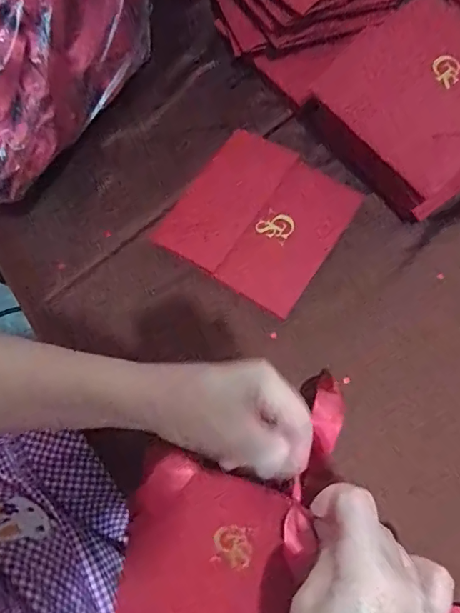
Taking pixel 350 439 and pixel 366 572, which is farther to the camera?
pixel 350 439

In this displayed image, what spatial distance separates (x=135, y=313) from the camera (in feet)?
1.312

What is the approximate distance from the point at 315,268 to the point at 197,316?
0.110 metres

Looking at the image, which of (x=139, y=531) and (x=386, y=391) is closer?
(x=139, y=531)

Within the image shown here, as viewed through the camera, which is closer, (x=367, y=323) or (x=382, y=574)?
(x=382, y=574)

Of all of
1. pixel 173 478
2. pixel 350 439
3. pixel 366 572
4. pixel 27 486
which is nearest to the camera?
pixel 366 572

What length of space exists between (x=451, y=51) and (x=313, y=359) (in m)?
0.280

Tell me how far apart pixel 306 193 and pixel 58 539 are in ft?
1.176

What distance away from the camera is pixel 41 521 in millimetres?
372

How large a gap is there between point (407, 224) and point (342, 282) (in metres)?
0.081

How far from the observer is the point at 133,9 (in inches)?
15.80

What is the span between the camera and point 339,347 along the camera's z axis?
383 millimetres

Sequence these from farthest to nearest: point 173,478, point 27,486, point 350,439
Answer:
point 27,486
point 350,439
point 173,478

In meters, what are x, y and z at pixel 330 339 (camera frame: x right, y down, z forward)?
(0.083, 0.028, 0.385)

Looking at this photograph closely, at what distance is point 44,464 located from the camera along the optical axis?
1.332ft

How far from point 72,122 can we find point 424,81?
302mm

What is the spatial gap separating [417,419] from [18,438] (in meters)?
0.341

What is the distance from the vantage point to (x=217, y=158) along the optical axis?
43.2 centimetres

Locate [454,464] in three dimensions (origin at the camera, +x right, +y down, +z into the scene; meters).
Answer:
(0.174, 0.122, 0.358)

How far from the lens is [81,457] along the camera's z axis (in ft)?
1.355

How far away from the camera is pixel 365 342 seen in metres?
0.385

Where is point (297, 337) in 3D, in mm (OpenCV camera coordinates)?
(56, 26, 384)

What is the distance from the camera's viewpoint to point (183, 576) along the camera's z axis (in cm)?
31.4
